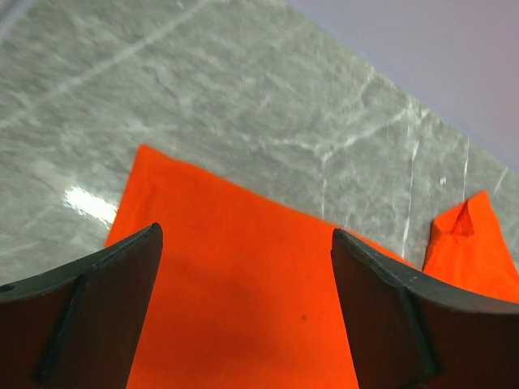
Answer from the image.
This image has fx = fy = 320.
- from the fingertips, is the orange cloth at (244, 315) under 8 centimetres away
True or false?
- False.
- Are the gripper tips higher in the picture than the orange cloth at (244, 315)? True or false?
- True.
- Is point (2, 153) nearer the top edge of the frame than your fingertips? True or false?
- True.
